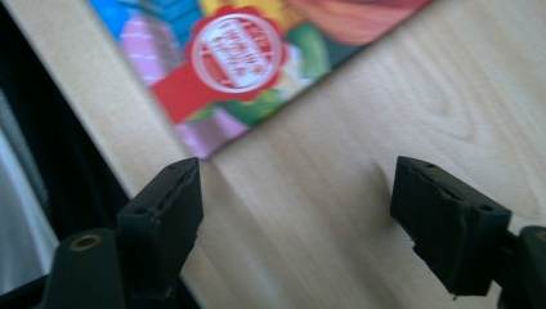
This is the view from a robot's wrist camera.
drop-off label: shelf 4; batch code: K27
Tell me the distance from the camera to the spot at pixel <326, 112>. 0.109 m
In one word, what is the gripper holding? Nothing
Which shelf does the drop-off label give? The drop-off label gives shelf 4.
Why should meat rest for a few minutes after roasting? Resting helps the meat keep more of its juices when it is cut.
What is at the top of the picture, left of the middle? A colourful printed item
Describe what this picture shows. A close view of a pale wood-grain surface with a colourful printed item at the top and two black gripper fingers at the lower edges.
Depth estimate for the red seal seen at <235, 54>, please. 0.110 m
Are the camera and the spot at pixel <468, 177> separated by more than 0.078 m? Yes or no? yes
